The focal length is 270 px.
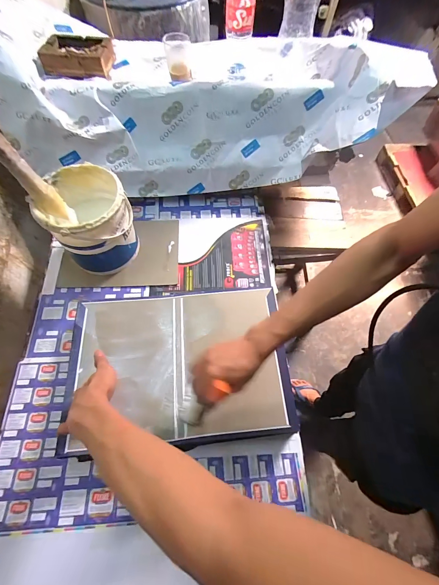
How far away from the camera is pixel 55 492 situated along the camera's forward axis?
1.637ft

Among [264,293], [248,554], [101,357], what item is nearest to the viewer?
[248,554]

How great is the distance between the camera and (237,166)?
741 millimetres

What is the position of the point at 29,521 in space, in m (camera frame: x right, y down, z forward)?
(-0.335, 0.404, 0.476)

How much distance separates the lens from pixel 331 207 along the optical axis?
101.4 centimetres

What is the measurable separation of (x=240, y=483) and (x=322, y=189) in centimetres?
96.0

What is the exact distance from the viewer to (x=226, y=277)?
70.6 centimetres

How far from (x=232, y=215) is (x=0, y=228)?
608mm

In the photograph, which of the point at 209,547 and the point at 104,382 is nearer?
the point at 209,547

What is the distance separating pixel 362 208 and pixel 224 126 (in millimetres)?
1548

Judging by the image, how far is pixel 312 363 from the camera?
1.420 m

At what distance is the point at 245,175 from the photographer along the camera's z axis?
2.464 feet

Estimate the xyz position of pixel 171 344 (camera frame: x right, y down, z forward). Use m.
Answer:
(-0.100, 0.108, 0.559)

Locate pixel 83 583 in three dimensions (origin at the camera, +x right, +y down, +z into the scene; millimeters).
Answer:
(-218, 468, 435)

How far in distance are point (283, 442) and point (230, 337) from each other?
0.235 metres

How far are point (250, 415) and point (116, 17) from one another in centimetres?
162.2

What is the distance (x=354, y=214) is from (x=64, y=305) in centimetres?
185.2

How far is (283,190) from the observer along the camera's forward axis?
99.9cm

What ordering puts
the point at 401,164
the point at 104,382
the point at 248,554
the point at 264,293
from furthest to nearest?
the point at 401,164
the point at 264,293
the point at 104,382
the point at 248,554

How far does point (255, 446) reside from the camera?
1.775 ft

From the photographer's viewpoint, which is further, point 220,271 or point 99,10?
point 99,10

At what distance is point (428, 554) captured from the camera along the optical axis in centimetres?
108.8

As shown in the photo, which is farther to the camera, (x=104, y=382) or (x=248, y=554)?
(x=104, y=382)
